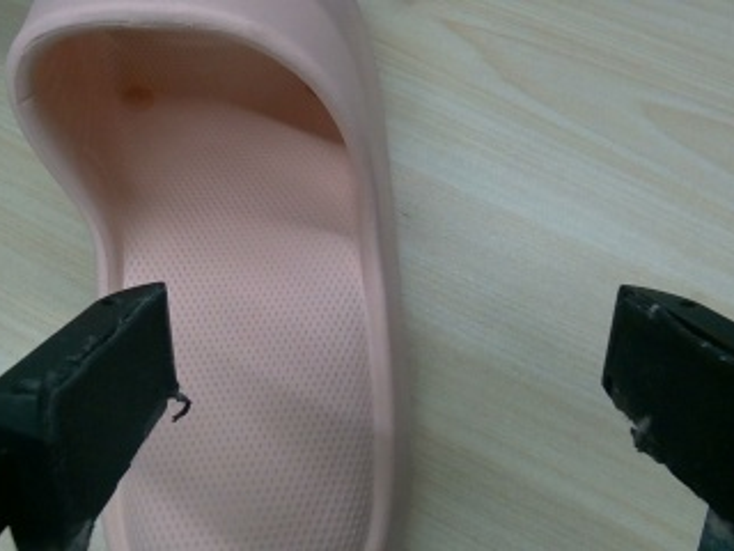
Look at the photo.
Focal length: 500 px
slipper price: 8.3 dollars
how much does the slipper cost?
the slipper costs 8.3 dollars.
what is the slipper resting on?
a light wood-grain surface
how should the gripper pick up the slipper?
pinch it gently by its raised side edge so the soft material doesn't get squashed.
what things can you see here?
there's a pink slipper, a pale wood-look surface and two black gripper fingers.
What's the distance from my viewpoint to the spot at (306, 416)? Tell me briefly.
Around 14.3 centimeters.
